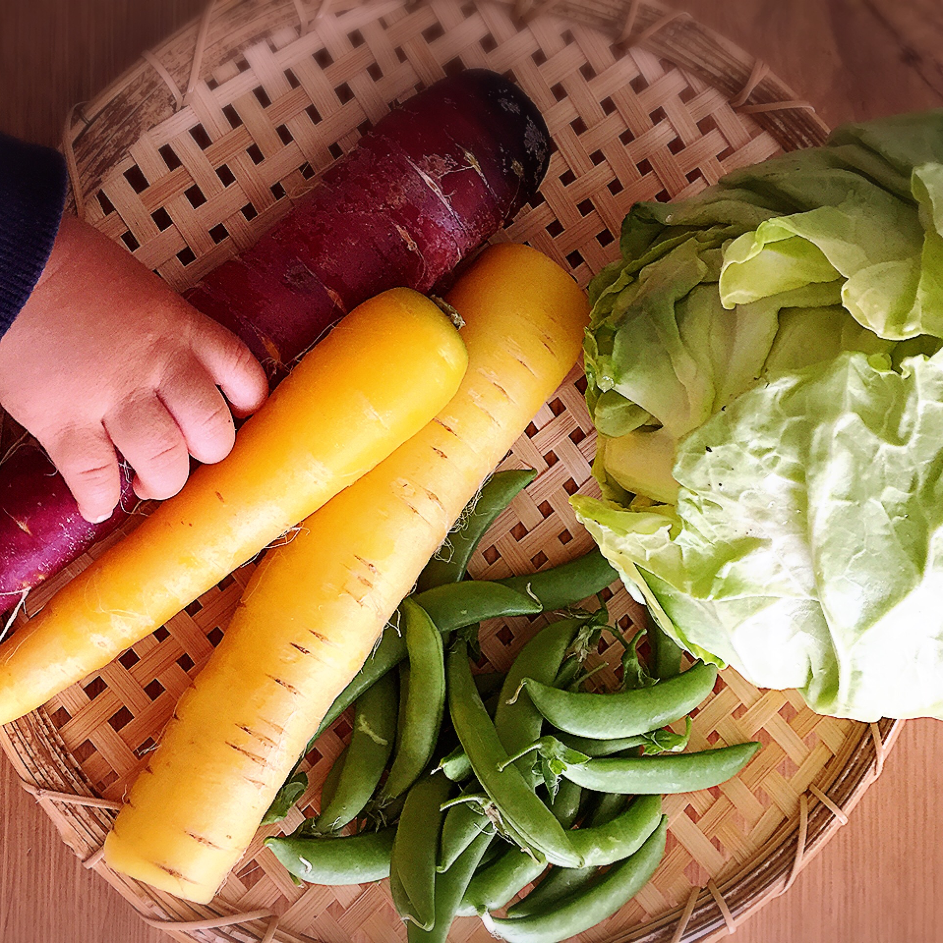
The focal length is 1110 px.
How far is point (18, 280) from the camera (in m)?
0.23
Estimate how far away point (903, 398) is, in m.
0.22
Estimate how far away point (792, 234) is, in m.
0.24
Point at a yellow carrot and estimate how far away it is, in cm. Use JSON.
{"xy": [342, 588], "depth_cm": 27.8}
